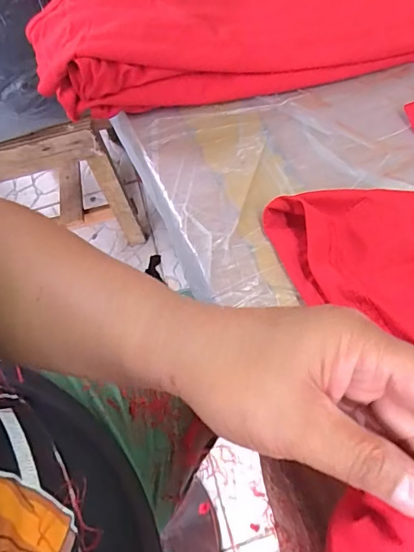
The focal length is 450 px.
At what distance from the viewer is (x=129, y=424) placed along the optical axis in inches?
16.52

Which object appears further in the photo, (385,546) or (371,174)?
(371,174)

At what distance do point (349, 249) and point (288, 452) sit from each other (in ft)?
0.638

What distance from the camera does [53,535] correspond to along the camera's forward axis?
0.243 meters

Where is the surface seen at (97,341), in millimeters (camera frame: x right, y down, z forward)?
(-48, 27, 208)

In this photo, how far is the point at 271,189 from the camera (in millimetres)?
381

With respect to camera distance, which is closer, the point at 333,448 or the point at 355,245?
the point at 333,448

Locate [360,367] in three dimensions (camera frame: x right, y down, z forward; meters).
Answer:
(0.056, 0.032, 0.165)

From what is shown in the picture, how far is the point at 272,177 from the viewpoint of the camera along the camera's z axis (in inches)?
15.22

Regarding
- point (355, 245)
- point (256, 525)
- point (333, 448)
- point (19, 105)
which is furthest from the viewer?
point (256, 525)

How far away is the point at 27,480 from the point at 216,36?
0.386 metres

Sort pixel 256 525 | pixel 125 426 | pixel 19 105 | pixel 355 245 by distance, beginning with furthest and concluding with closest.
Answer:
1. pixel 256 525
2. pixel 19 105
3. pixel 125 426
4. pixel 355 245

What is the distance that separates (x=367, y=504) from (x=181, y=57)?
1.232 ft

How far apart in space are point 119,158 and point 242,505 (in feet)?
2.968

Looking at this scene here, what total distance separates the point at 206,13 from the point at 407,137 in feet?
0.775

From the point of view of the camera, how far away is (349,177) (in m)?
0.371

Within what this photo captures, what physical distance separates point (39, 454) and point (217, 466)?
71.9 centimetres

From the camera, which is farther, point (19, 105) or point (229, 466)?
point (229, 466)

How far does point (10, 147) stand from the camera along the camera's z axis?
0.737 metres

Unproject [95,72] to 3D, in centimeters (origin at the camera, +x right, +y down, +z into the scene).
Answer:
(-9.9, -18.1, 38.6)

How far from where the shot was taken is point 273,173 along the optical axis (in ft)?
1.272

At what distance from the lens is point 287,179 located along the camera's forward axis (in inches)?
15.17

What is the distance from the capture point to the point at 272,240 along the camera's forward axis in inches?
13.91
